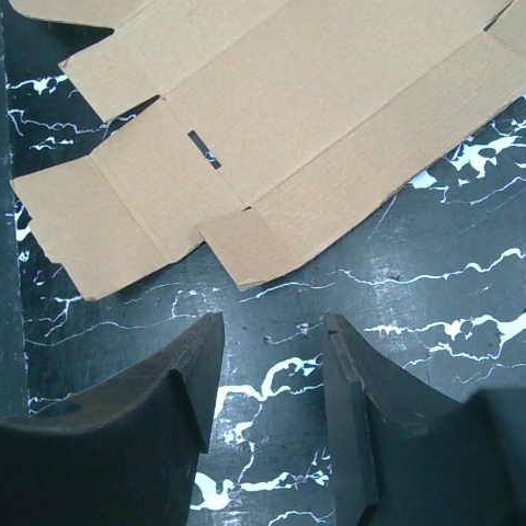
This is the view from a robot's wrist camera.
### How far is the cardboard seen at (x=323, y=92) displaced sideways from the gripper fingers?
Around 28 millimetres to the right.

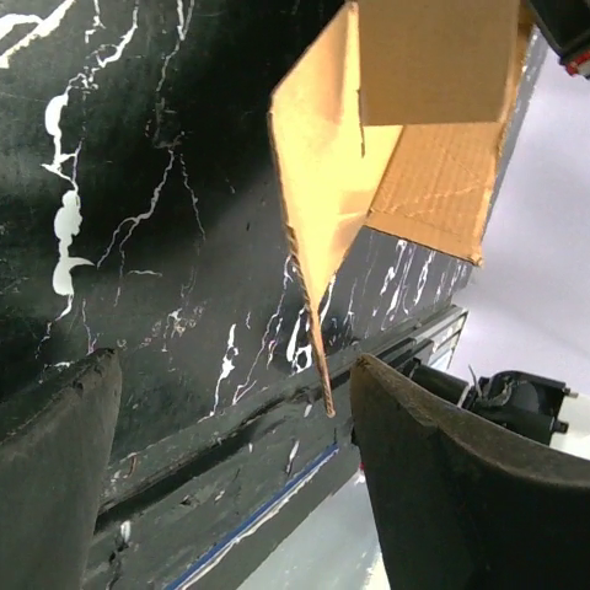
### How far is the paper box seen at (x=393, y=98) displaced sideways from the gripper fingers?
Around 52 millimetres to the right.

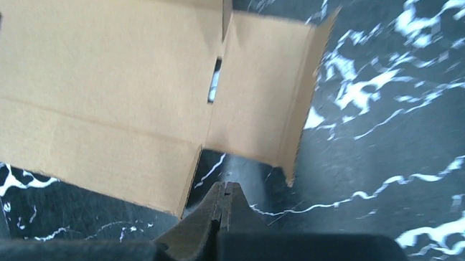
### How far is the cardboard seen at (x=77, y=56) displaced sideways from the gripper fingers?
Around 110 millimetres to the left.

